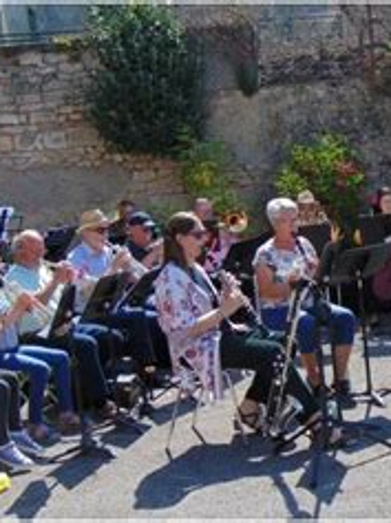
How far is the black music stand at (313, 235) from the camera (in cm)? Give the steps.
Opposite edges: (297, 232), (331, 232)
True size ≈ 28.5 cm
Size in the image = 331 - 297 = 34 px
Focal length ≈ 1040 px
Depth = focal length * true size / size in the image = 1040 * 28.5 / 34 = 871.8 cm
